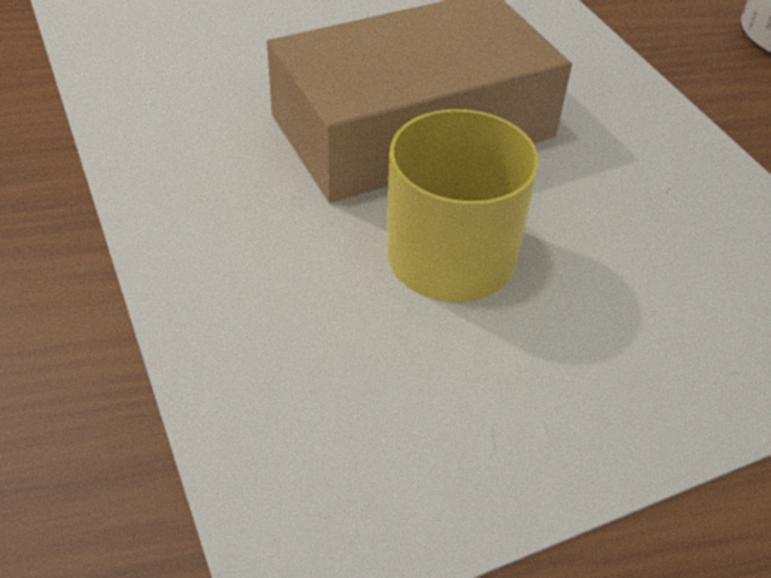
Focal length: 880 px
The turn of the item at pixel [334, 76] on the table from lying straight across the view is 26 degrees.
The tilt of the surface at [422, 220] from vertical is 0 degrees.
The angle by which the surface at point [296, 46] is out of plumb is 90 degrees.
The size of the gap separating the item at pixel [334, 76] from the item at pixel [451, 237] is 2.0cm.
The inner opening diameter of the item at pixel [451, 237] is 5.1cm.
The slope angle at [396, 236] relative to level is 89 degrees.
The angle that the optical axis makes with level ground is 47 degrees.
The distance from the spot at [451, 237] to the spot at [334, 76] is 9.8cm.
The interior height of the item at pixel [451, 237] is 4.4cm.
